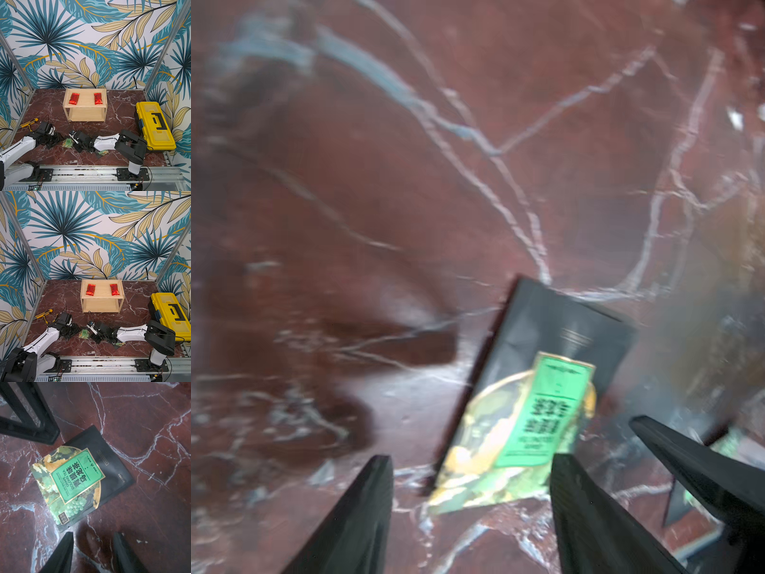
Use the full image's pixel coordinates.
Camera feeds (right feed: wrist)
> How far apart sideways are the gripper tips and the green tea bag at (534, 412), and in what direction (millimeters)? No need to be exact.
26 mm to the right
> how far do I still have to push forward to be even with the green tea bag at (534, 412)
(in millimeters) No need to be exact.
approx. 34 mm
